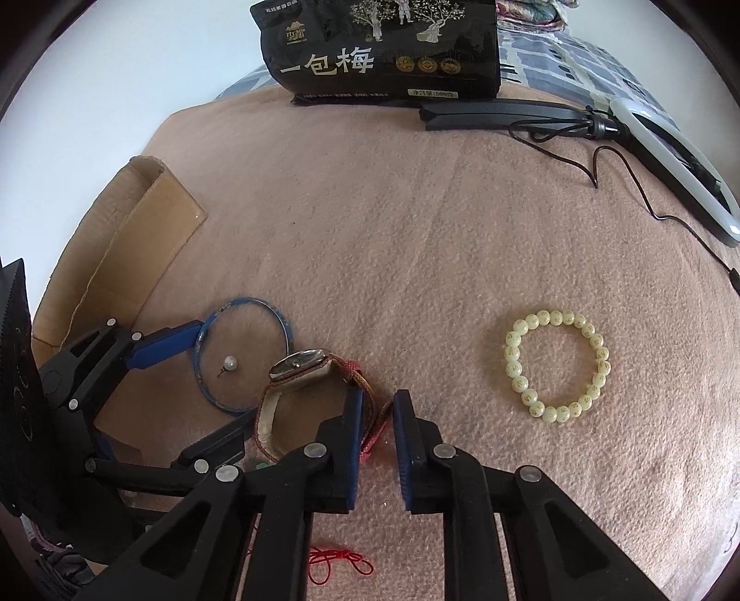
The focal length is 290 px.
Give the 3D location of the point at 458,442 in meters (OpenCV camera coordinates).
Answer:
(0.039, 0.055, 0.116)

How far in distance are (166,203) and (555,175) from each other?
295 millimetres

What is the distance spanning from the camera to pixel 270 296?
0.16 meters

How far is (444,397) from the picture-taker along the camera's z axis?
125 mm

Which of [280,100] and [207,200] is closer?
[207,200]

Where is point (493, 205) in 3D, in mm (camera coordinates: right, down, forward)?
(77, -74, 159)

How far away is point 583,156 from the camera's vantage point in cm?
16.4

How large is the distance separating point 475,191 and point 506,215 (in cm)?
2.7

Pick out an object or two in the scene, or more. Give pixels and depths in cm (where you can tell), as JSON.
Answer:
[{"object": "wristwatch", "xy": [299, 363], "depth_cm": 12.4}, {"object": "pale bead bracelet", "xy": [514, 370]}]

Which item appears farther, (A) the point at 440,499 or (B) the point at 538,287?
(B) the point at 538,287

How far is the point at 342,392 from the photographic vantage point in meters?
0.13

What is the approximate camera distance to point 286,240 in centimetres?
17.4

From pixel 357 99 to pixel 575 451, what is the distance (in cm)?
33.5

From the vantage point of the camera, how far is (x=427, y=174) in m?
0.18

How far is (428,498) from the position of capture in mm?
64

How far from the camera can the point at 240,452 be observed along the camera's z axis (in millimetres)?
118

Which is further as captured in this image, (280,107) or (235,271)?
(280,107)

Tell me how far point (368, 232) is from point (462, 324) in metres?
0.08
